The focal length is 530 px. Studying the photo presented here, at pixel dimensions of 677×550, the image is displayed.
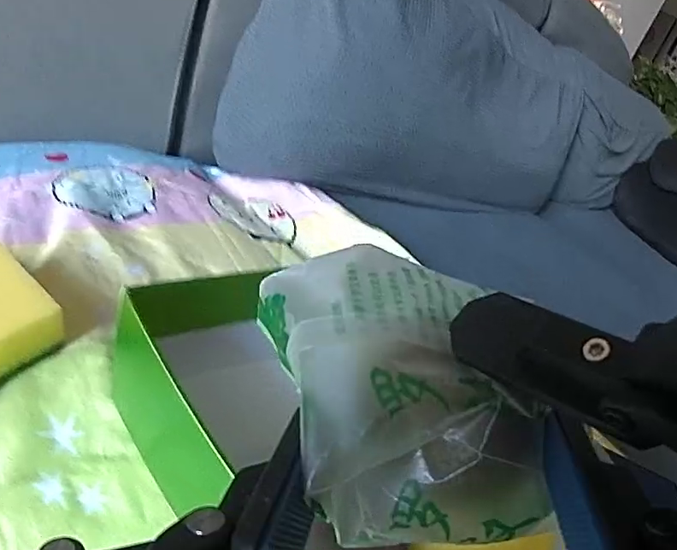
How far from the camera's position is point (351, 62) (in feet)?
1.716

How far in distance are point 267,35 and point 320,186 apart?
18.6 cm

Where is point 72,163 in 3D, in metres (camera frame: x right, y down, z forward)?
(-0.269, -0.109, 0.467)

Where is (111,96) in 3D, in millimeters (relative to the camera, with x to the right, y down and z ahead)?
(-270, -203, 545)

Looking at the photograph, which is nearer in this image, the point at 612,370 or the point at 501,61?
the point at 612,370

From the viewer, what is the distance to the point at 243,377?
30.3cm

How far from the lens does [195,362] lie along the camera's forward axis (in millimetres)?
282

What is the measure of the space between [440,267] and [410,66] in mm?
229

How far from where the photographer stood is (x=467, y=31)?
596 millimetres

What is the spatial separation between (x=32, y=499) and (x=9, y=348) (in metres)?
0.080

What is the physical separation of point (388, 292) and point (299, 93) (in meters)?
0.453

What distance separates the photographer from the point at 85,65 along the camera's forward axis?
507 millimetres

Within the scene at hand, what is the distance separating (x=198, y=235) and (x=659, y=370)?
40.2cm

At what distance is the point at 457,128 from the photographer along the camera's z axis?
0.642 m

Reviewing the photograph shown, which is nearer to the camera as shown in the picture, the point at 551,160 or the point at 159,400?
the point at 159,400

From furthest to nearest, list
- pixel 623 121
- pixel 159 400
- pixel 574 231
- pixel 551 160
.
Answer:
pixel 623 121, pixel 574 231, pixel 551 160, pixel 159 400

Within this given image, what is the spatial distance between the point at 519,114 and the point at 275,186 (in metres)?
0.441

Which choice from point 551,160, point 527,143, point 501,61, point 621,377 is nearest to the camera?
point 621,377

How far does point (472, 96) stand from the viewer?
637 mm

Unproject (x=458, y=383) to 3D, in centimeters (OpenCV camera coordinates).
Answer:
(2.7, 2.5, 11.5)

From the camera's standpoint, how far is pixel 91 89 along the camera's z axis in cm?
52.4

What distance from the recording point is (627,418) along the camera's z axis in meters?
0.079

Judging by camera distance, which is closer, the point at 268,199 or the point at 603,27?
the point at 268,199
